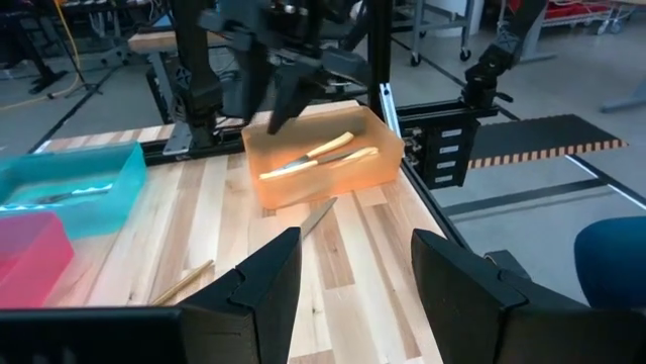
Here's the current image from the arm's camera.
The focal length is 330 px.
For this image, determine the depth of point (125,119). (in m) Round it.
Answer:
Approx. 2.87 meters.
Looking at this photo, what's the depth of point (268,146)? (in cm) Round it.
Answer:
Approx. 65 centimeters.
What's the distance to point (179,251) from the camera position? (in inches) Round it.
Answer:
Approx. 18 inches.
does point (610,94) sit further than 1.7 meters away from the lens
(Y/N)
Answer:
Y.
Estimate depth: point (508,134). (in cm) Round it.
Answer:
Approx. 233 centimeters.
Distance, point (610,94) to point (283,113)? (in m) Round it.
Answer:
Approx. 3.60 meters.
